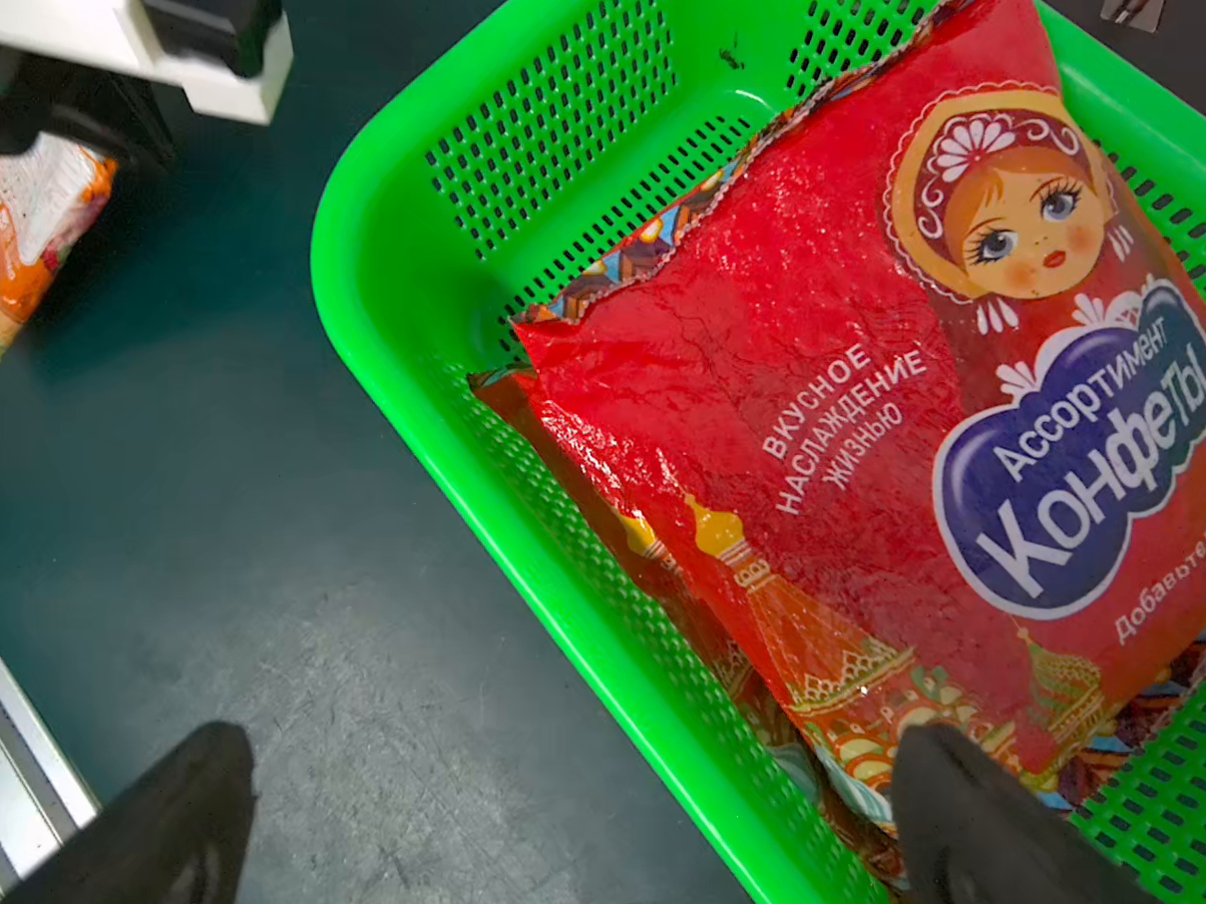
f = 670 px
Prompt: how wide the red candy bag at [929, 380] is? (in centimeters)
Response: 19.0 centimeters

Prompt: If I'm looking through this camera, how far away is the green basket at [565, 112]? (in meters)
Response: 0.304 meters

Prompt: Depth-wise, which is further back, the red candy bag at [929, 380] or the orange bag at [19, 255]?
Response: the orange bag

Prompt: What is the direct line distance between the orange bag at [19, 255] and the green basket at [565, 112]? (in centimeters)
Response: 27.0 centimeters

